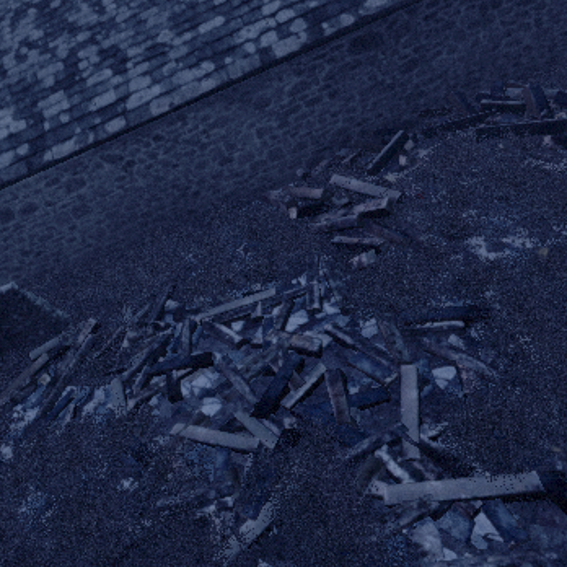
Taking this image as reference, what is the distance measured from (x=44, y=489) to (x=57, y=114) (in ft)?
24.2

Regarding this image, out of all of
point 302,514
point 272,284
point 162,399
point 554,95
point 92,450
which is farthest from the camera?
point 554,95

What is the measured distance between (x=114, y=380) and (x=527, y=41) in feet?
33.7

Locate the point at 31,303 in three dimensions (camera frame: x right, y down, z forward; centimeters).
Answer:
(-482, 39, 929)

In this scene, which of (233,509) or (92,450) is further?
(92,450)

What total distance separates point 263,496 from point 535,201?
19.5ft

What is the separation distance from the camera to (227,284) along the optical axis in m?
9.51

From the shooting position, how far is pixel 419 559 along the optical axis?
5.47m

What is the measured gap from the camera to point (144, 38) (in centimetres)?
1031

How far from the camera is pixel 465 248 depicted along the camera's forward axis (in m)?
8.32

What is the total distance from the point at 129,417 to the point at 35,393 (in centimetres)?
256

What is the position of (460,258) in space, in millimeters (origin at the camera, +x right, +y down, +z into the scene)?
(2499, -394, 8243)

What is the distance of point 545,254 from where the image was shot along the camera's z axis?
7.46 m

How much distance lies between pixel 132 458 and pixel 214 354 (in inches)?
79.7

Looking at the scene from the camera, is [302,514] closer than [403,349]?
Yes

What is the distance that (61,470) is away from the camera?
725 centimetres

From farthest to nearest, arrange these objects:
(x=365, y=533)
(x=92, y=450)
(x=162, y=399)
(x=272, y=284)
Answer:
(x=272, y=284), (x=162, y=399), (x=92, y=450), (x=365, y=533)

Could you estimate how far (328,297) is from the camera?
28.9ft

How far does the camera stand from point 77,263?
38.7 ft

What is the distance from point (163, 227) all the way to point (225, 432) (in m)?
5.96

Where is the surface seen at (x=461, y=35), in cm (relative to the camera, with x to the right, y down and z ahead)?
(336, -487, 1076)

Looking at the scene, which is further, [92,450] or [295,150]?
[295,150]

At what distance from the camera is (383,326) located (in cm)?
766
